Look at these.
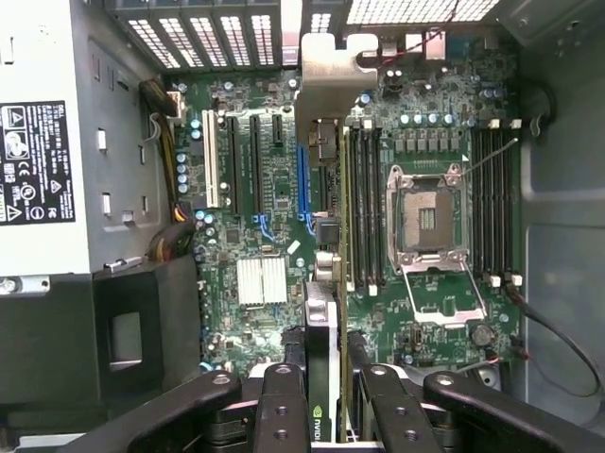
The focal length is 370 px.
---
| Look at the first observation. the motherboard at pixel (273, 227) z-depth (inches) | 14 |
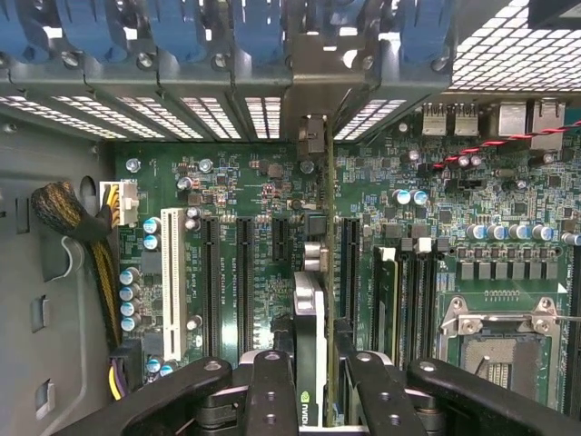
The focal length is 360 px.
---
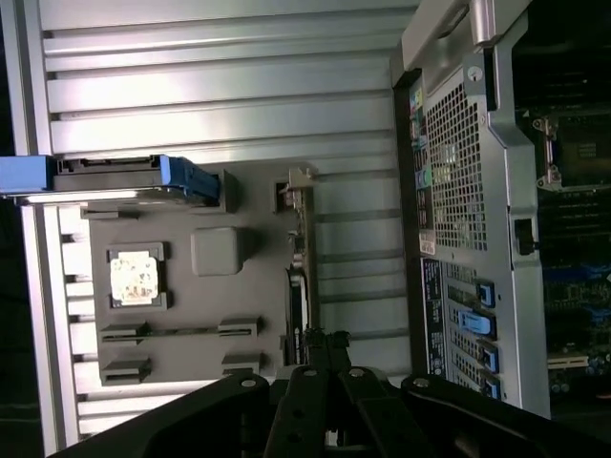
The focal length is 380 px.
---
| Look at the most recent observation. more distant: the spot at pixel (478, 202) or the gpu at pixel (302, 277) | gpu at pixel (302, 277) |
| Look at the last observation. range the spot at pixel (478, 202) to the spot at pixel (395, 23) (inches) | 9 |
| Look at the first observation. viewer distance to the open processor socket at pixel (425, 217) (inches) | 14 |
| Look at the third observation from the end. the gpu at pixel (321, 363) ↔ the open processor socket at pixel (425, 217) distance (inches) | 10 |
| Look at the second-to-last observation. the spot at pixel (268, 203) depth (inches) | 8 |
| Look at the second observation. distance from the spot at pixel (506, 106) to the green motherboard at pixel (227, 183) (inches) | 6 |
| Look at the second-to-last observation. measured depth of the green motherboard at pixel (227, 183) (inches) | 8 |
